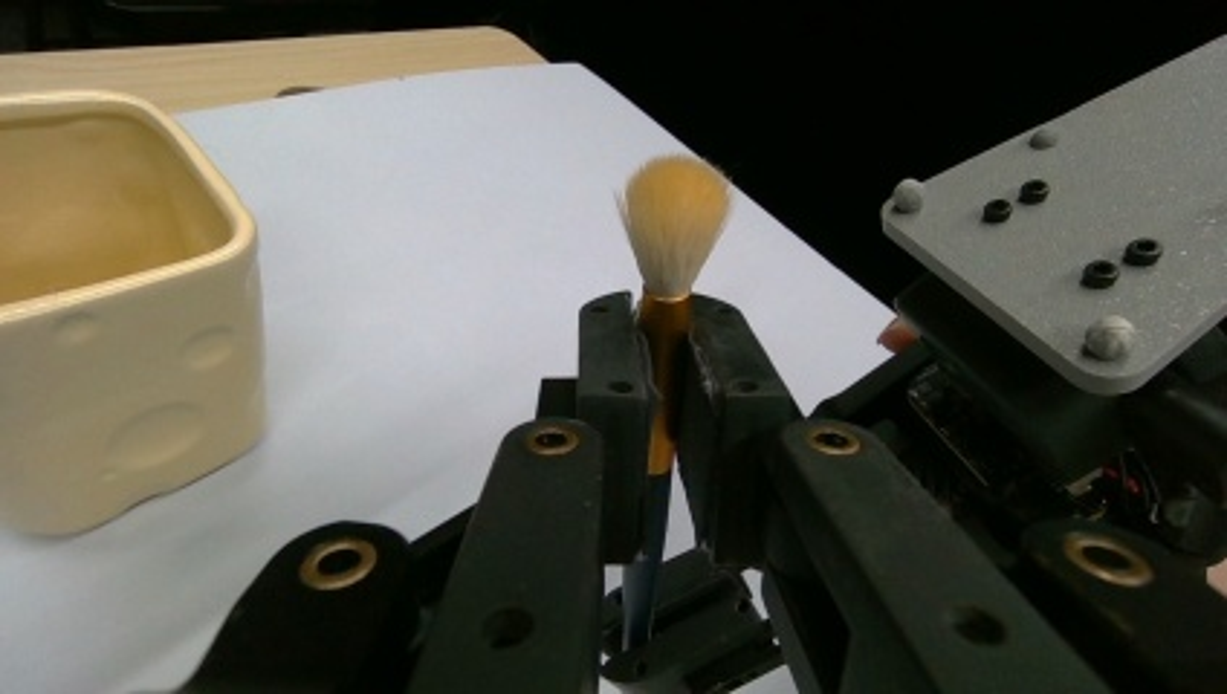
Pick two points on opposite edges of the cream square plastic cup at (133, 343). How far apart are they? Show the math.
Physical size ≈ 12.9 cm
Opposite edges: (133, 99), (133, 504)
Size in the image = 504 - 99 = 405 px
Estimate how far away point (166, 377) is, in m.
0.177
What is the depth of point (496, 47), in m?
0.576
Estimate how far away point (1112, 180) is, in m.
0.104
